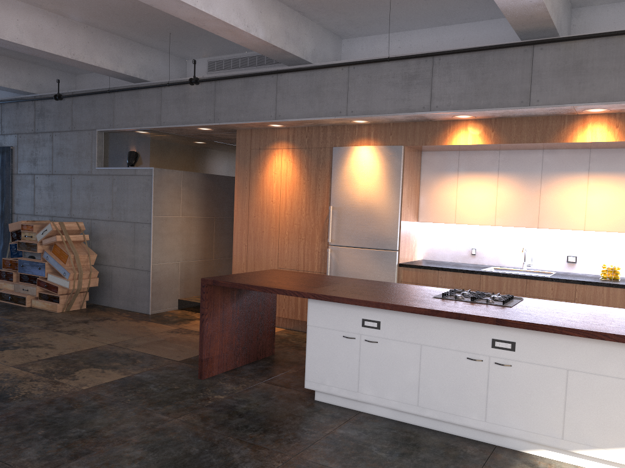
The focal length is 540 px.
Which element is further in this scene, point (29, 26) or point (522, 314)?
point (29, 26)

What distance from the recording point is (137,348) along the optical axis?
19.9 feet

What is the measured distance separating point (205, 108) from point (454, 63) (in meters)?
3.40

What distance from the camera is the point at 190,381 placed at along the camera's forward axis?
5.03 m

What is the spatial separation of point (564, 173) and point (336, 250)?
2.80 m

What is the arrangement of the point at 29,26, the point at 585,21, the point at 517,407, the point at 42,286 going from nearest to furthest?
the point at 517,407, the point at 585,21, the point at 29,26, the point at 42,286

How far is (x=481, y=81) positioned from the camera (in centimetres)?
541

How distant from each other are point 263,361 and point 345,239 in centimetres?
185

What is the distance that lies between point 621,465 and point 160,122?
22.3 feet

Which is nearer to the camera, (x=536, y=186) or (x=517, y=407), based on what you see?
(x=517, y=407)

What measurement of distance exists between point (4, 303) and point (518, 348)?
7.74 m

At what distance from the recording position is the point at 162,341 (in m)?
6.41

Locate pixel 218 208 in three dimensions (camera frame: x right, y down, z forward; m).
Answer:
(-1.95, -0.63, 9.03)

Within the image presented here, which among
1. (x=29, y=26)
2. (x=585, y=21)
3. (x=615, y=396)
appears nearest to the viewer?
(x=615, y=396)

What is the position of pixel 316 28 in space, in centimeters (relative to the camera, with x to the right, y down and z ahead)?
(-24, -273, 678)

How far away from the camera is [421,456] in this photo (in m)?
3.69

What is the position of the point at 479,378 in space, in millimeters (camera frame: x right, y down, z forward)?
(1039, 956, 3900)

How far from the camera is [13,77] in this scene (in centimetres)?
918

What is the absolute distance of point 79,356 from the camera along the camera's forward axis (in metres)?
5.65

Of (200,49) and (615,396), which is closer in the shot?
(615,396)

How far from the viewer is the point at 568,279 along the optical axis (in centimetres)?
553

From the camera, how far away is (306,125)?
6.91m

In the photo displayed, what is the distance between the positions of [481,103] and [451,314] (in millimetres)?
2554
